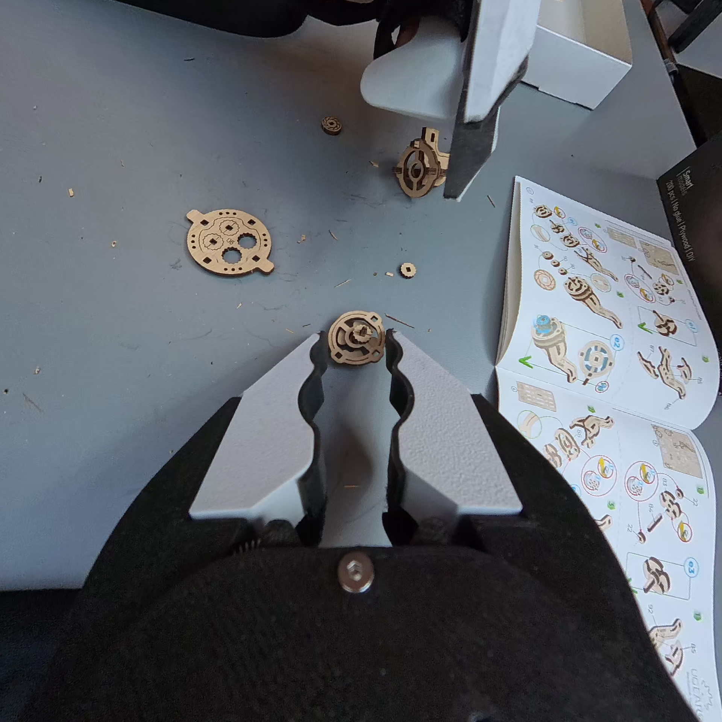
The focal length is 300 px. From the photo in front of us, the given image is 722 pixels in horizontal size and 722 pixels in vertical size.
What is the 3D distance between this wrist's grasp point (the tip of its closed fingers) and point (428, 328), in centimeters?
4.7

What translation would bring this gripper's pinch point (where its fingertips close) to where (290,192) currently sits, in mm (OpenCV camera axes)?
(-40, -87, 27)

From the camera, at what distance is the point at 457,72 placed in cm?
12.3

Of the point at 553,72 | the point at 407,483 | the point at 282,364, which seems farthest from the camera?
the point at 553,72

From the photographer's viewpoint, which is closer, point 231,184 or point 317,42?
point 231,184

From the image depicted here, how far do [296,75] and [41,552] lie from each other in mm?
291

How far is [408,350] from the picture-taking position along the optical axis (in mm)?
118

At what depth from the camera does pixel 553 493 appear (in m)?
0.07

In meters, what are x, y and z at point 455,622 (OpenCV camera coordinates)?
(0.014, 0.039, 0.045)

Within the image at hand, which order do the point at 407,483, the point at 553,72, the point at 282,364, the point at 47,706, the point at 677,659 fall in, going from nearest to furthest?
the point at 47,706 → the point at 407,483 → the point at 282,364 → the point at 677,659 → the point at 553,72

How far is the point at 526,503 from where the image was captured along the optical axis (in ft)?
0.21

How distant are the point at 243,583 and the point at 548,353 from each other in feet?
0.60

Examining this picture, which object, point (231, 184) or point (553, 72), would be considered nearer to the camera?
point (231, 184)

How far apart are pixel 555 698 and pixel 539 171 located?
29.4 cm

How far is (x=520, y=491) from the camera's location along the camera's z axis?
0.219 feet

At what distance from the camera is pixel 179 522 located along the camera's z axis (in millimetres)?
61

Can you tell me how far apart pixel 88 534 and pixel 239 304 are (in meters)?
0.11

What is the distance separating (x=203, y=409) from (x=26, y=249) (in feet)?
0.36

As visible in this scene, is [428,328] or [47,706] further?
[428,328]

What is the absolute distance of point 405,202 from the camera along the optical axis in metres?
0.20

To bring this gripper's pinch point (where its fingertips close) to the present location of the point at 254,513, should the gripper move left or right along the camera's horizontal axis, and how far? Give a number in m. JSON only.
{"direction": "left", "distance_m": 0.021}

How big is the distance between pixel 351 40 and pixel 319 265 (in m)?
0.20

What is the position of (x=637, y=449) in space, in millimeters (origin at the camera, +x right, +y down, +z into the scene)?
(160, 51, 175)

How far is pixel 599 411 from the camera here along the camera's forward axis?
0.595ft

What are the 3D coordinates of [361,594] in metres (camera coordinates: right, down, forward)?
(0.000, 0.037, 0.049)

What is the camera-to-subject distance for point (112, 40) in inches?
7.11

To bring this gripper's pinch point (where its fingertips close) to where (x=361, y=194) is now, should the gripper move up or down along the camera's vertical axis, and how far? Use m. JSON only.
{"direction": "up", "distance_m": 0.092}
